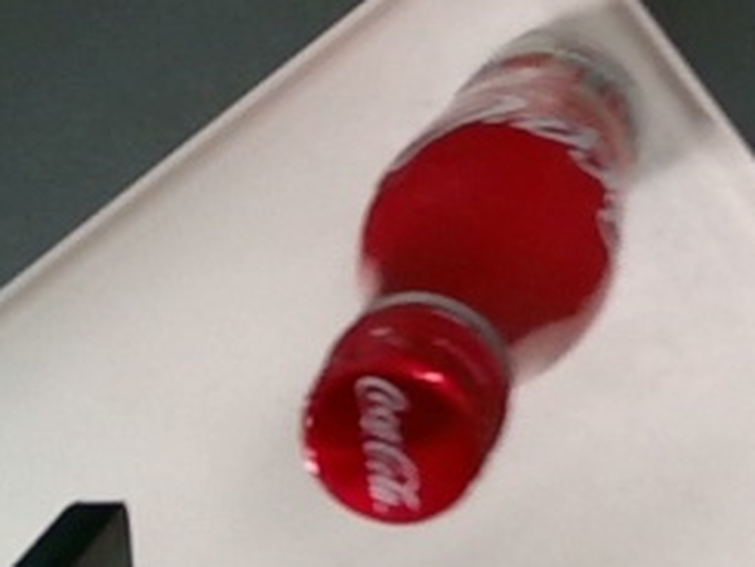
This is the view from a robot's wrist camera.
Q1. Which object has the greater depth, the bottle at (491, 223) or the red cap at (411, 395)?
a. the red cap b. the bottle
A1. b

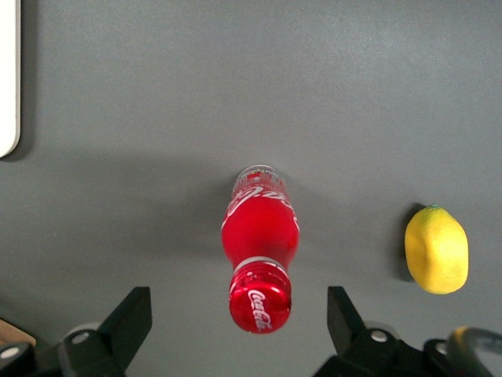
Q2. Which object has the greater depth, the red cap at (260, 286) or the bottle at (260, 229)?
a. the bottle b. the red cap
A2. a

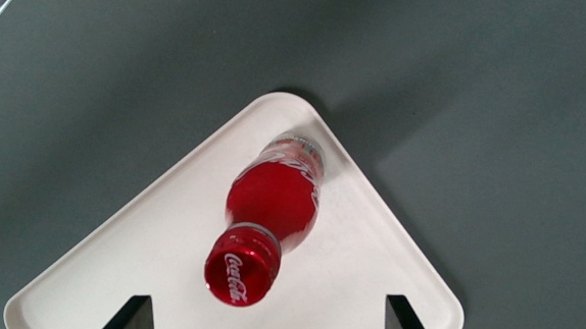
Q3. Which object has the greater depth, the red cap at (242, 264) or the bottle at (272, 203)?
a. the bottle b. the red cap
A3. a

